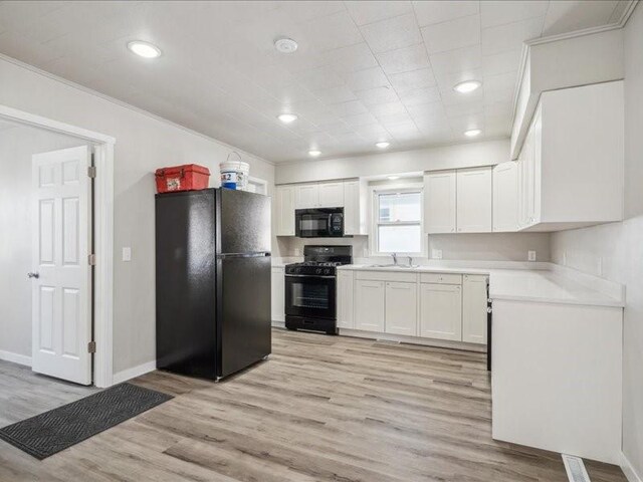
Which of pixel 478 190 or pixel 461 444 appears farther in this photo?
pixel 478 190

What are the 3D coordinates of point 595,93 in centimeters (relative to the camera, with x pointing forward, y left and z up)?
(209, -161, 87)

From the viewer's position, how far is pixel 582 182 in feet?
6.94

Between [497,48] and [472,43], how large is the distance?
0.19 metres

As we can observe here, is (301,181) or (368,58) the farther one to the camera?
(301,181)

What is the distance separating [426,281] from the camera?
4.33 m

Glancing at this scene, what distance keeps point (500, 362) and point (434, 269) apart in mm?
2135

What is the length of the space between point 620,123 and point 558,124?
0.30 m

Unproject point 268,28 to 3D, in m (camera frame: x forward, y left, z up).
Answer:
(2.09, 0.31, 1.25)

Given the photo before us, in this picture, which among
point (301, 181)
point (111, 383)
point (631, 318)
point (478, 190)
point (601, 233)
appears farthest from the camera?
point (301, 181)

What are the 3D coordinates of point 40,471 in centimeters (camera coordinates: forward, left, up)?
(195, 154, -126)

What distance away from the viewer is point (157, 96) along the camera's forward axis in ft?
10.0

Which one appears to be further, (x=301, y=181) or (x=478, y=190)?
(x=301, y=181)

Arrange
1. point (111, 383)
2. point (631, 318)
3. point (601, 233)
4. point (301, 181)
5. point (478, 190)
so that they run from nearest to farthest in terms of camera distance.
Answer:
point (631, 318), point (601, 233), point (111, 383), point (478, 190), point (301, 181)

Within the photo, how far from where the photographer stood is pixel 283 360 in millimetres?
3799

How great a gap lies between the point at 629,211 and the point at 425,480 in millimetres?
1804

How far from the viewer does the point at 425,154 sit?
4707mm

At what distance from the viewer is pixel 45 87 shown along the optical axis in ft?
8.65

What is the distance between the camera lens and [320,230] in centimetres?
526

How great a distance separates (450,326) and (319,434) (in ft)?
7.98

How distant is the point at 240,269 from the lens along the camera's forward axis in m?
3.39

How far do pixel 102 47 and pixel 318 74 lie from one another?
56.6 inches

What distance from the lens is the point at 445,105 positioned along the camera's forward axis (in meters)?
3.25
